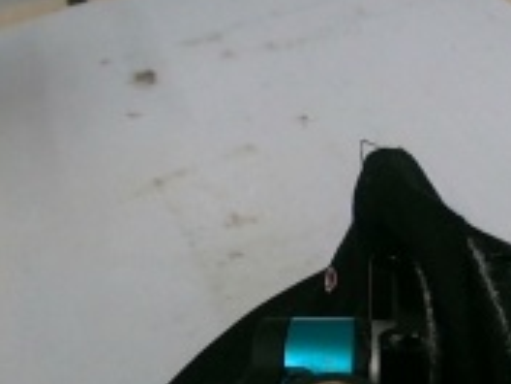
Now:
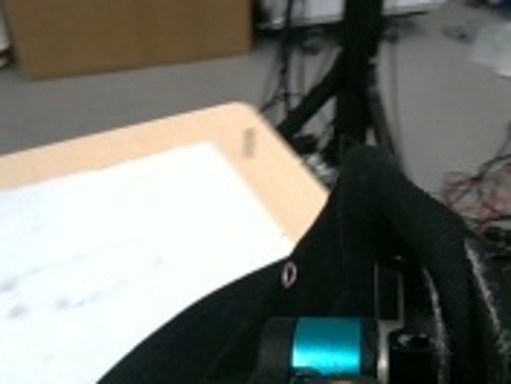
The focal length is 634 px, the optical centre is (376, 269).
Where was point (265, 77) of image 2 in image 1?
out of view
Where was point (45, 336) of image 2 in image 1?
[258, 69]
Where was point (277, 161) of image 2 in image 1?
out of view
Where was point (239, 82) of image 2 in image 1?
out of view
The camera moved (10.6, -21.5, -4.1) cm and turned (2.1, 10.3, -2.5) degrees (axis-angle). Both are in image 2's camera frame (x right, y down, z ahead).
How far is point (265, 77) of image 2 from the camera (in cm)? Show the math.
Same point in image 1: out of view, so can't triangulate
Estimated depth ≈ 210.1 cm
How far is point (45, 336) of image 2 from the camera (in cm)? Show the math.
Same point in image 1: (258, 69)
Lens distortion: small
With the camera's turn undone = (258, 69) rotated by (-2.1, -10.3, 2.5) degrees = (146, 77)
Parallax in y = 77 − 336 = -259 px
Pixels from centre = 77 − 269 = -192 px
Depth = (focal length × move down − pixels from centre × move ahead) ÷ parallax = (634 × (-21.5) − (-192) × (-4.1)) ÷ (-259) = (-13631 − 787.2) ÷ (-259) = -14418.2 ÷ (-259) = 55.7 cm
